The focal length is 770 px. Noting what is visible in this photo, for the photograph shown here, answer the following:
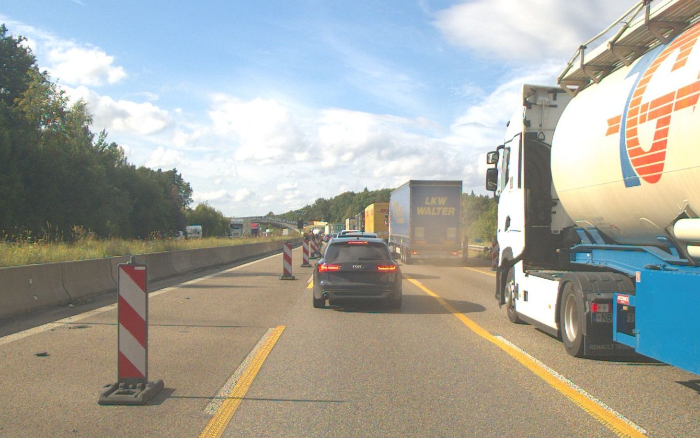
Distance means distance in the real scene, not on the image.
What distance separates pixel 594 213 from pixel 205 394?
5605 millimetres

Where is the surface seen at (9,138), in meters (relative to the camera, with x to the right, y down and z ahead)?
(-27.94, -6.29, 63.78)

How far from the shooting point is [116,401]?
7.13 meters

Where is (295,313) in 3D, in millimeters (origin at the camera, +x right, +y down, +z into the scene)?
(-1046, 1732, 14975)

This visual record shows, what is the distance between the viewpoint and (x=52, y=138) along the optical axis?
234ft

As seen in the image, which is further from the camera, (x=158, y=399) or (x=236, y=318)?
(x=236, y=318)

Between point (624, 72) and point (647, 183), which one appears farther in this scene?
point (624, 72)

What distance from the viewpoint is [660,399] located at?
7378 millimetres

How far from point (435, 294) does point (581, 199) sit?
31.4ft

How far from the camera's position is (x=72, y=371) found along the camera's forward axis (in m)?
8.44

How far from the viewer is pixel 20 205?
6691 centimetres

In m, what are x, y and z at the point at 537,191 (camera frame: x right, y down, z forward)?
(3.13, -0.43, 12.86)

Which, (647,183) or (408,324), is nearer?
(647,183)

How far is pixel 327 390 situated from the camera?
7.64 meters

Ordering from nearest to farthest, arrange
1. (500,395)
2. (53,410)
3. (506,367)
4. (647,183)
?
(53,410) → (500,395) → (647,183) → (506,367)

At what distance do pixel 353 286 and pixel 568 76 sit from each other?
20.0ft

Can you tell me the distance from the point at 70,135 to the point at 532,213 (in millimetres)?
68081

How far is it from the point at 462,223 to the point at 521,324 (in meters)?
24.2

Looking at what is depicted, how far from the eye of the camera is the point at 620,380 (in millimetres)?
8240

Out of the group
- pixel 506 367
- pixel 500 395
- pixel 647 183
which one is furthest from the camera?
pixel 506 367

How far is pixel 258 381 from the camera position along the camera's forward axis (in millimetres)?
8068

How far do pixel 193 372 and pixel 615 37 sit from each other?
5973mm

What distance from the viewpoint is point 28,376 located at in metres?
8.22
